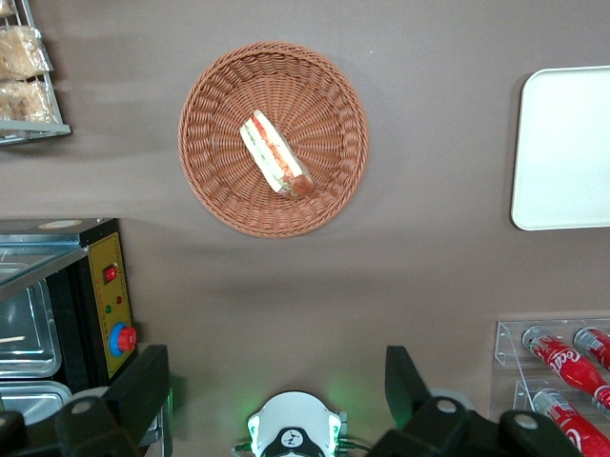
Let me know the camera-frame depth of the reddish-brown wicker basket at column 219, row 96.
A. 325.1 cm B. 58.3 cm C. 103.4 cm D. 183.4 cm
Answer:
B
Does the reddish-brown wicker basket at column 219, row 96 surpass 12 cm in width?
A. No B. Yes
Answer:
B
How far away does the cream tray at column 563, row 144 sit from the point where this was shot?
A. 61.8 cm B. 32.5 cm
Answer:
A
